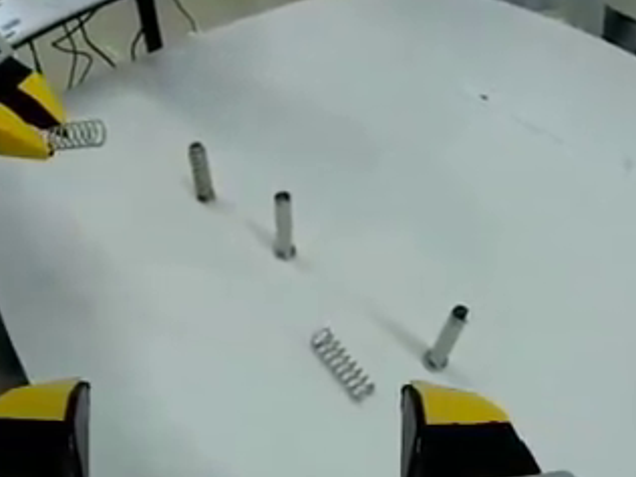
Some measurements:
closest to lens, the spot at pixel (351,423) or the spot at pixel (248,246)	The spot at pixel (351,423).
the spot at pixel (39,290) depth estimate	11.6 inches.
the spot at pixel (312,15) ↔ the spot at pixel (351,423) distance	29.6 inches.
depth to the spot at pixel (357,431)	9.3 inches.
